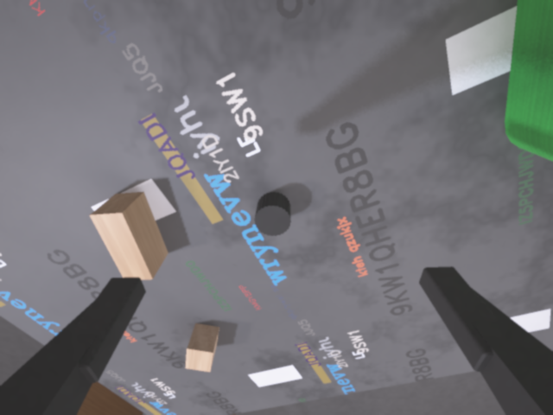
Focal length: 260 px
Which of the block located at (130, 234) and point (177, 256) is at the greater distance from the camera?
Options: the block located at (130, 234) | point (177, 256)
point (177, 256)
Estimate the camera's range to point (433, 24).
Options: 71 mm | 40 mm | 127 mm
127 mm
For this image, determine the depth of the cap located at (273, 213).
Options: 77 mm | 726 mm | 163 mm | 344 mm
163 mm
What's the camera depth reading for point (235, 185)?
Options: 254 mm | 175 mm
175 mm
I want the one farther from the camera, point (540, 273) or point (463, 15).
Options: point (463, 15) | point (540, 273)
point (540, 273)
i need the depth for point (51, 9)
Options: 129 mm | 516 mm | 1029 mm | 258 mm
129 mm
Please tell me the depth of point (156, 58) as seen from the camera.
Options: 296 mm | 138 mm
138 mm
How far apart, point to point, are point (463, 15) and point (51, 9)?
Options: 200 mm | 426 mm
200 mm
